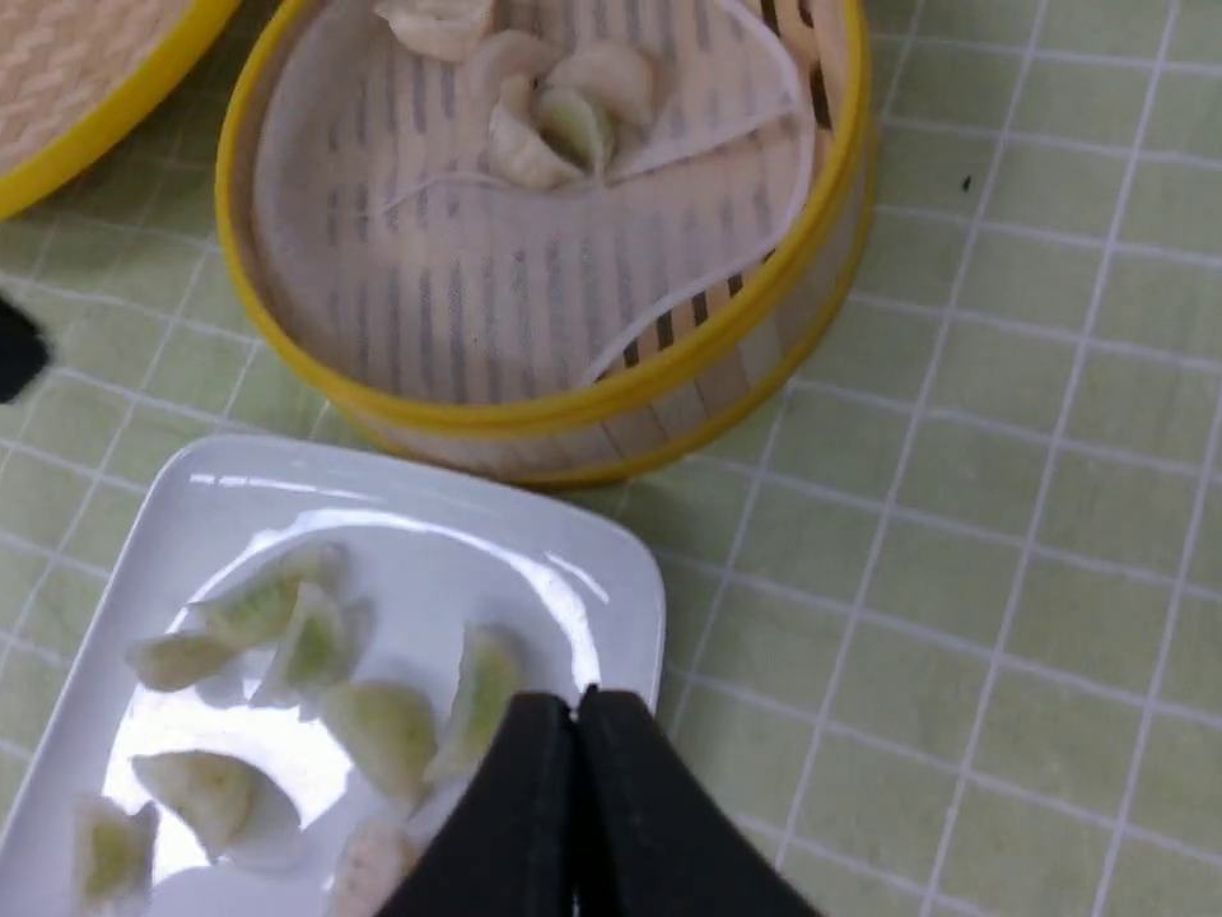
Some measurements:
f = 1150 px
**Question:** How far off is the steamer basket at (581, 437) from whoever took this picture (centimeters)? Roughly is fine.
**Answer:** 41 cm

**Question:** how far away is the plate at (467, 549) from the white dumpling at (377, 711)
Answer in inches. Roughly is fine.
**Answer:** 3 in

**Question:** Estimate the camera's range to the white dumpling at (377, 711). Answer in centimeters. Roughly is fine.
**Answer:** 43 cm

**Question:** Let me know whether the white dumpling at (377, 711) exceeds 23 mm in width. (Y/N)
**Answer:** Y

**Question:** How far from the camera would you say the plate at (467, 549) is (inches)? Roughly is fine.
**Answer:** 18 in

